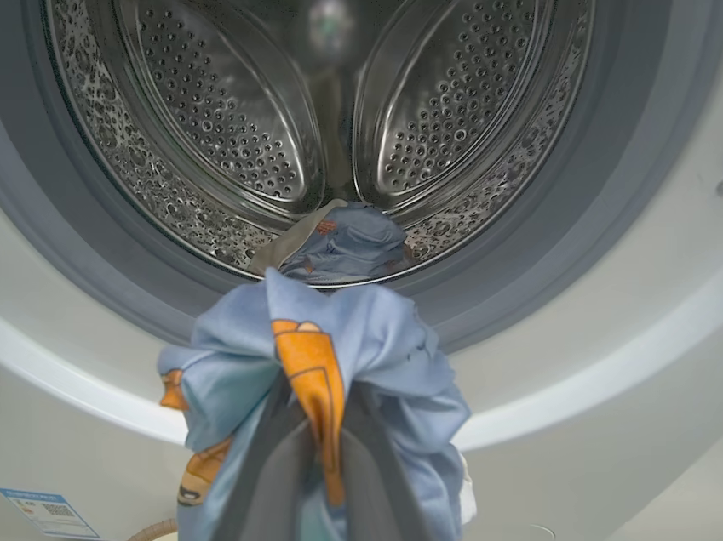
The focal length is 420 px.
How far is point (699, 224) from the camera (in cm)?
19.3
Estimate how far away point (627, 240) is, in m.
0.207
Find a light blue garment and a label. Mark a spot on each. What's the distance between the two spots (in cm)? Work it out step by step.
Light blue garment: pixel (358, 251), depth ≈ 37.8 cm
Label: pixel (44, 508), depth ≈ 40.9 cm
Difference in the image plane ≈ 39.7 cm
Depth difference = 40.9 − 37.8 = 3.1 cm
Total distance = √(difference in the image plane² + depth difference²) = √(39.7² + 3.1²) = 39.8 cm
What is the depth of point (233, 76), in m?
0.521
